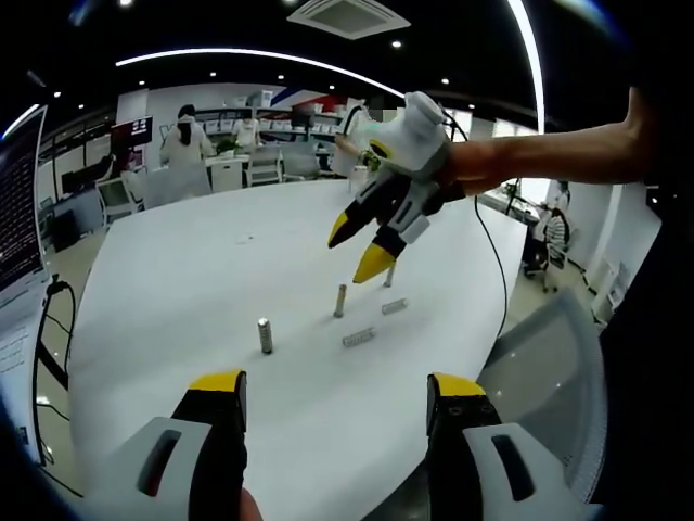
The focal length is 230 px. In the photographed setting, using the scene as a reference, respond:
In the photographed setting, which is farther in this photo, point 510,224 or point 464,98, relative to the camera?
point 464,98

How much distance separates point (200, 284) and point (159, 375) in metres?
0.208

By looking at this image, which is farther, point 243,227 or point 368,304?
point 243,227

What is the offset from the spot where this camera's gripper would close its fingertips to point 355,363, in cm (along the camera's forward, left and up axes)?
(17.4, -1.5, -6.5)

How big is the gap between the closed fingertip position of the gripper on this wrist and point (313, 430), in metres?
0.146

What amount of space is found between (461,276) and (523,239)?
34.41 inches

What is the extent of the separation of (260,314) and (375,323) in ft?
0.605

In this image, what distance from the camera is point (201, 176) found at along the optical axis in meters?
1.093

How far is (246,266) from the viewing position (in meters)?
0.455

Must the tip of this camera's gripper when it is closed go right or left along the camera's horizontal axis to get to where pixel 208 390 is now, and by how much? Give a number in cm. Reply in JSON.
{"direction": "left", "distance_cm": 5.7}

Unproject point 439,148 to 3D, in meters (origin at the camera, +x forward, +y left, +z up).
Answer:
(0.180, -0.093, 0.116)

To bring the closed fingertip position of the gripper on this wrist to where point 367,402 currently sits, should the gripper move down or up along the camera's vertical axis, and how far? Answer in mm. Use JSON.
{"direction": "down", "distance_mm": 98}

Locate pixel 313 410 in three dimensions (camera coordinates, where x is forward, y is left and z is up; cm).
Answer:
(22.4, 3.1, -15.8)

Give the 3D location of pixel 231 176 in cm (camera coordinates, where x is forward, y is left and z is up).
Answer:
(252.9, 141.0, 121.0)

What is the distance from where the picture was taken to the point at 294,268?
47.1 cm

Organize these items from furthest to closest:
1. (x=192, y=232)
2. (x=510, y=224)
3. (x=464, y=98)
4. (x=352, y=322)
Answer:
(x=464, y=98), (x=510, y=224), (x=192, y=232), (x=352, y=322)

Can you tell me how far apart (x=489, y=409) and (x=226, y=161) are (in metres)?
3.267

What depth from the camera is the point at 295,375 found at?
263mm

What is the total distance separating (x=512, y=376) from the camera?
0.260 metres

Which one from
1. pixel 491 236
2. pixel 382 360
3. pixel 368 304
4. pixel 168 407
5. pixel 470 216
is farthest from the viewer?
pixel 470 216

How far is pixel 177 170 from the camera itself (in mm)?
942

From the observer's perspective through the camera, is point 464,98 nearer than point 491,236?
No

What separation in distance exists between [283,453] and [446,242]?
73.1 centimetres

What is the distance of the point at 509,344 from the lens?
1.053ft

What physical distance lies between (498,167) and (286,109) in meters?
6.341

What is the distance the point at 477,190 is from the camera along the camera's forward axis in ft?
0.733

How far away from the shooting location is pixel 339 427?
21.0 centimetres
